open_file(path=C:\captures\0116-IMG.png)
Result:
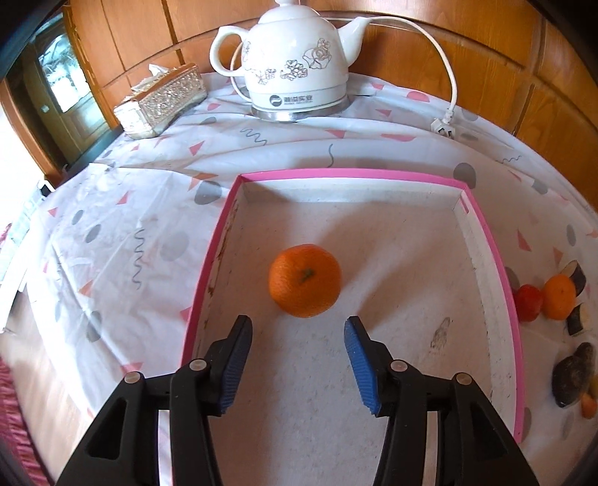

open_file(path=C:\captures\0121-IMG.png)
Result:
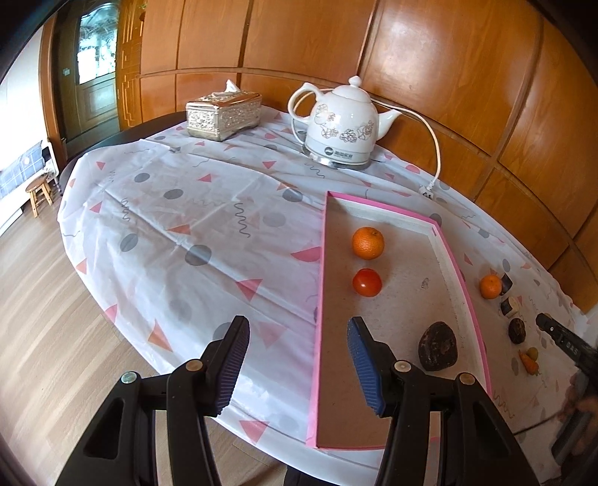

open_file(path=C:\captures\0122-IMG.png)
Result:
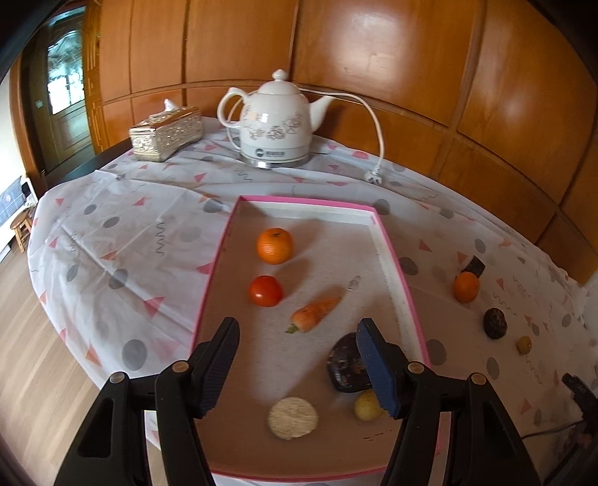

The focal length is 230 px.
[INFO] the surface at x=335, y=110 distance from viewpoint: 16.9 inches.
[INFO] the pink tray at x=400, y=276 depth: 8.7 inches.
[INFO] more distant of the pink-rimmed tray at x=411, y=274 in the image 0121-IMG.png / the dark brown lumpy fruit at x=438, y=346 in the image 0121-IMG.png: The pink-rimmed tray.
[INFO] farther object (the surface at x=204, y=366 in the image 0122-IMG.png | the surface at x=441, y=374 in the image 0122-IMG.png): The surface at x=441, y=374 in the image 0122-IMG.png.
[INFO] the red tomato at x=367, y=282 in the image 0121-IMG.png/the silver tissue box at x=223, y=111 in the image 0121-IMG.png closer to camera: The red tomato.
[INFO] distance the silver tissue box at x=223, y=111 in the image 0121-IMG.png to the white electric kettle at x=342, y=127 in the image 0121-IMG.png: 9.9 inches.
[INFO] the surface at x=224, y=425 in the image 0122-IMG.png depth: 5.2 inches.
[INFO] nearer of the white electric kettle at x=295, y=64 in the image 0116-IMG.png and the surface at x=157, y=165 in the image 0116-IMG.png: The white electric kettle at x=295, y=64 in the image 0116-IMG.png.
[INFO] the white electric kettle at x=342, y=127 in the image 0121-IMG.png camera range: 14.3 inches.
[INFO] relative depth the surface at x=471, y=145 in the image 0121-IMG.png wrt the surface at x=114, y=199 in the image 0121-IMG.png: 3.9 inches.
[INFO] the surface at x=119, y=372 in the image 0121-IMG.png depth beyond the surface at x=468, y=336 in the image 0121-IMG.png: 11.8 inches.
